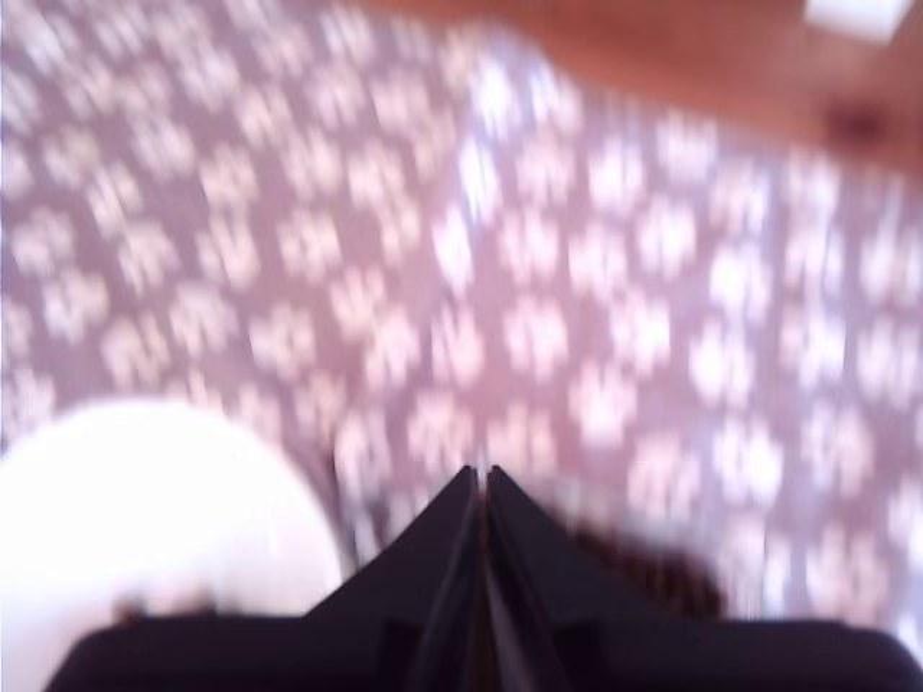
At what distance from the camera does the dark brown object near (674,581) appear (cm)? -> 23.9
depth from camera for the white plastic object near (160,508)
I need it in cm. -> 21.7
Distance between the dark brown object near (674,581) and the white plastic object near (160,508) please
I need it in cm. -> 18.1
